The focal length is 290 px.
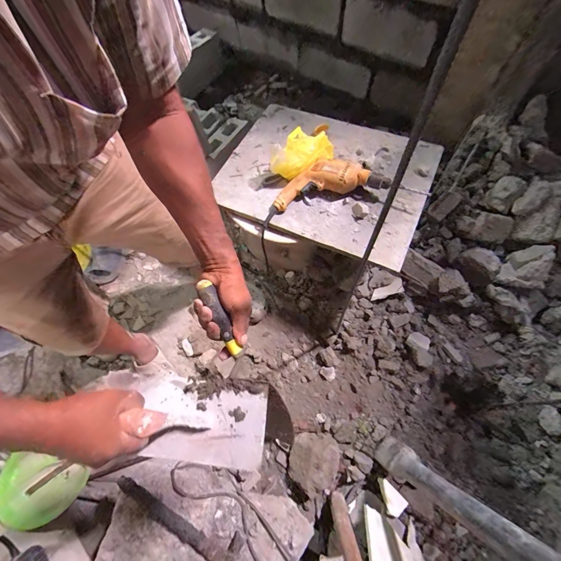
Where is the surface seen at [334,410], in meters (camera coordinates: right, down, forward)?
(0.166, 0.401, 0.892)

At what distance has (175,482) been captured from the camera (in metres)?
0.73

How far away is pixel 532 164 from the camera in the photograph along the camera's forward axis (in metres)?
0.96

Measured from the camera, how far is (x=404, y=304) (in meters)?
1.03

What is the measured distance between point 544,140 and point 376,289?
0.67m

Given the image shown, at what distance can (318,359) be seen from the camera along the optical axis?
993 millimetres

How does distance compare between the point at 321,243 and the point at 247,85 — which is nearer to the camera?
the point at 321,243

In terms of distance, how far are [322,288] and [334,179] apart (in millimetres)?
399

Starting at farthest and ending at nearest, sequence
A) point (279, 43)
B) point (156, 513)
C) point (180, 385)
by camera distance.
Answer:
point (279, 43) → point (156, 513) → point (180, 385)

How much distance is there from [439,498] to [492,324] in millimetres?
644

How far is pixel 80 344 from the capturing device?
2.252 feet

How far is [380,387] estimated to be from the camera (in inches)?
36.23

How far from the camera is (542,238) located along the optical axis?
954 mm

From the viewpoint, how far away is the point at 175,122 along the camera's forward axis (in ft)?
1.19

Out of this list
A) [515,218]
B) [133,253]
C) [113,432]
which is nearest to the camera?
[113,432]

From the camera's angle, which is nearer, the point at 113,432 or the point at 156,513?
the point at 113,432

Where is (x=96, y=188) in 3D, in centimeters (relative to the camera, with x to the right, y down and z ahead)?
(-32.8, -16.4, 51.6)

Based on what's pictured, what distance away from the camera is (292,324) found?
1067mm

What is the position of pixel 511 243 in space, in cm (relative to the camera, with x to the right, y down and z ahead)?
(76.2, -12.3, 95.7)

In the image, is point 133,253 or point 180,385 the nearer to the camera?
point 180,385

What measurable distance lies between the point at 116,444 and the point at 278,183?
2.384ft

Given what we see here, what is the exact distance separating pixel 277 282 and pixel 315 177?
0.44 m

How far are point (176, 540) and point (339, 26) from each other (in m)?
1.88
